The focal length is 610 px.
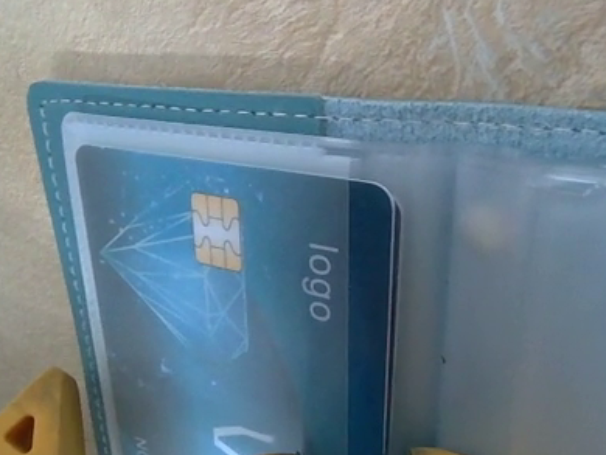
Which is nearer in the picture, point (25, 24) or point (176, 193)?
point (176, 193)

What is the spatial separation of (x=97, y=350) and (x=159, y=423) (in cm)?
1.8

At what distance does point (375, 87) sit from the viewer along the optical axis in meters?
0.082

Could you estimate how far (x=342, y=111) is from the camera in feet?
0.257

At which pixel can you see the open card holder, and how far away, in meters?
[586,129], 0.066 meters

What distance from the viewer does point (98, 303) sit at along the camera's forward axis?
0.113m

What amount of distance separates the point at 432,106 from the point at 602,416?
43mm

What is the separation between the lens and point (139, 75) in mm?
103

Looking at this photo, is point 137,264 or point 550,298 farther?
point 137,264

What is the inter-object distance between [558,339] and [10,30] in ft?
0.354

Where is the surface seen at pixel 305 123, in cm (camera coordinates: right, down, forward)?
(0.0, -1.3, 8.1)

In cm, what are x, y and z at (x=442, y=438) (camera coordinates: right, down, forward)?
(1.9, 2.9, 8.3)

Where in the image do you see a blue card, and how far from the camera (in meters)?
[213, 323], 0.098 meters

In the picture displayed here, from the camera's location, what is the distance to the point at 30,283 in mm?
137

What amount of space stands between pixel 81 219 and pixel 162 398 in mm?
34

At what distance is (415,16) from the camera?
0.250 ft

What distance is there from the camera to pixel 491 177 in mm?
71

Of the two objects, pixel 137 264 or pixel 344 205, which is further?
pixel 137 264

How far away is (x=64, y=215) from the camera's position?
4.40 inches
